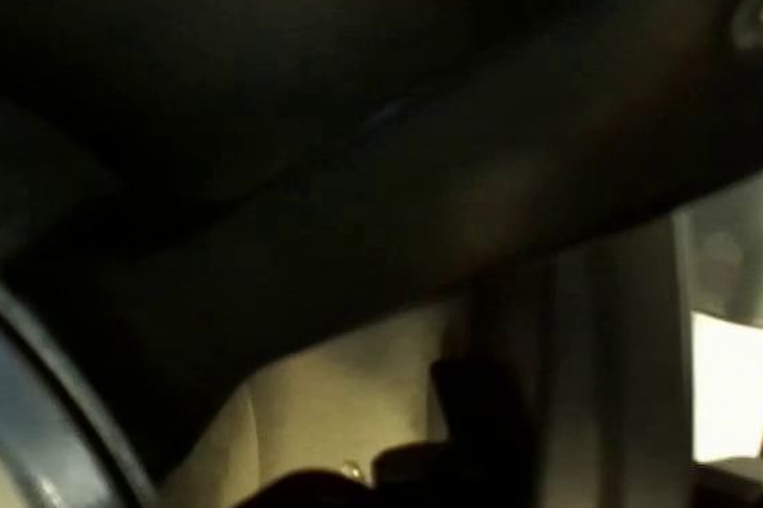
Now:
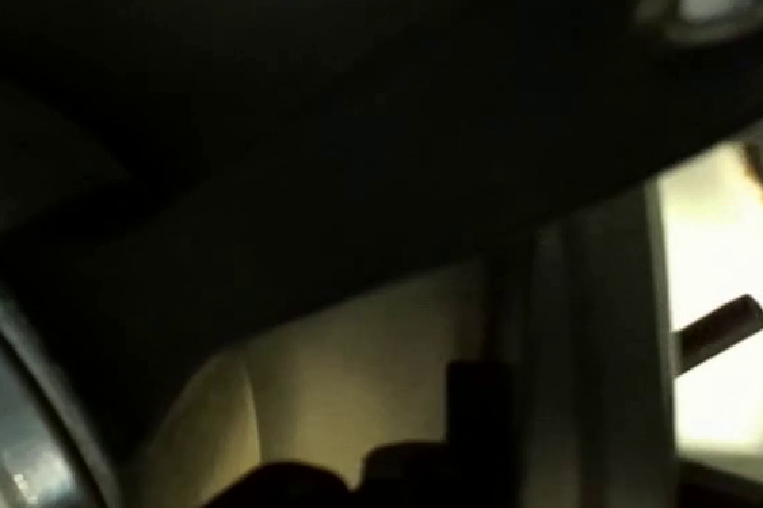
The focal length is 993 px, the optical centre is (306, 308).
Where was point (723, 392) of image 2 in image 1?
hidden
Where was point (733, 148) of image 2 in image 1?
hidden
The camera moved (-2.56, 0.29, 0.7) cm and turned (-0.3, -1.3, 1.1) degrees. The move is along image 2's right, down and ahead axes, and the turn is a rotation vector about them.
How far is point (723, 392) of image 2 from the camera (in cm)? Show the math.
Match in image 1: hidden, so can't triangulate
Estimated depth: about 21.7 cm
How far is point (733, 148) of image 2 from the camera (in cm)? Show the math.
Match in image 1: hidden, so can't triangulate
Estimated depth: about 19.7 cm
